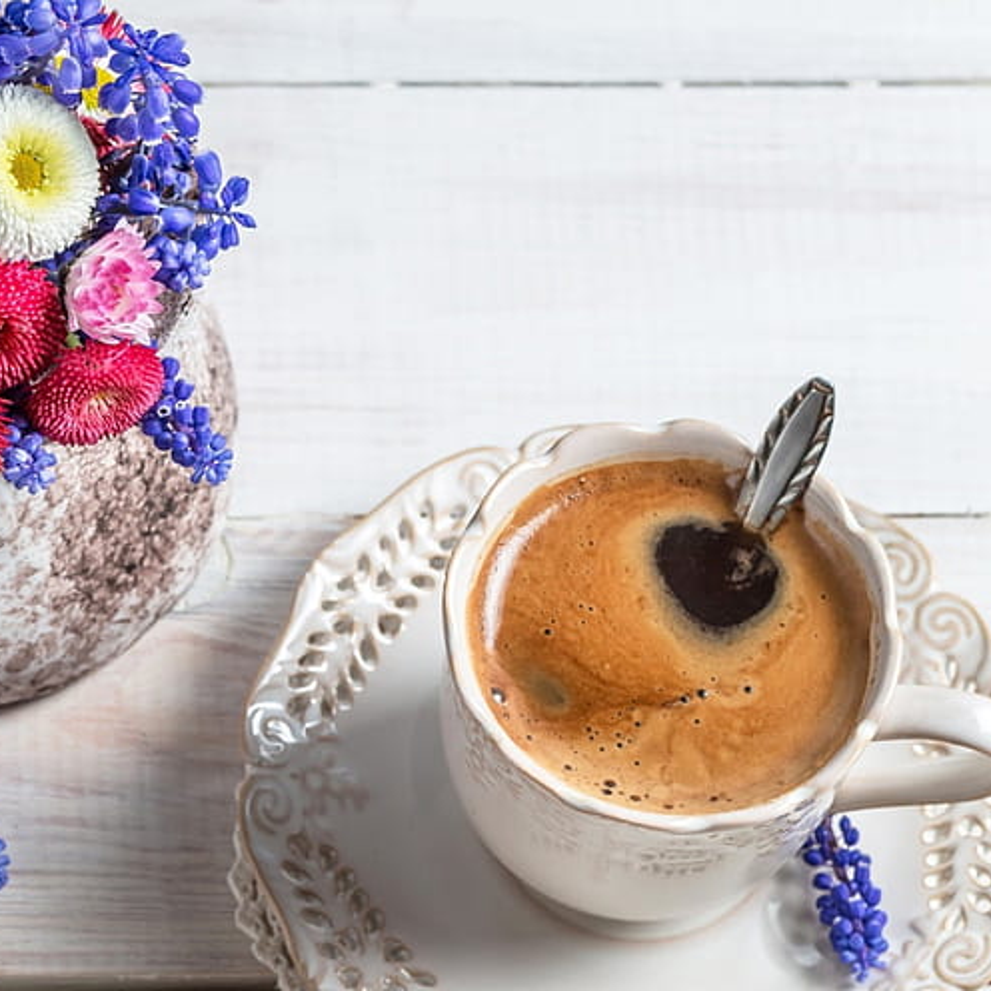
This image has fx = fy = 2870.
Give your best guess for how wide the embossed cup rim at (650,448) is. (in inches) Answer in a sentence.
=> From the image, the width of the embossed cup rim at (650,448) is estimated at 3.5 in.
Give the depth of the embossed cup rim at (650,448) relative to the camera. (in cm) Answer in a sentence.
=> From the viewpoint of this photo, the embossed cup rim at (650,448) is 57.6 cm away.
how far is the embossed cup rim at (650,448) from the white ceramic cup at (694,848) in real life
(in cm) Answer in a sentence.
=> The distance from the white ceramic cup at (694,848) to the embossed cup rim at (650,448) is 8.3 cm.
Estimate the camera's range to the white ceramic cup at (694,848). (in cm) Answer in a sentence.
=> Along the camera's viewing axis, the white ceramic cup at (694,848) is 54.2 cm out.
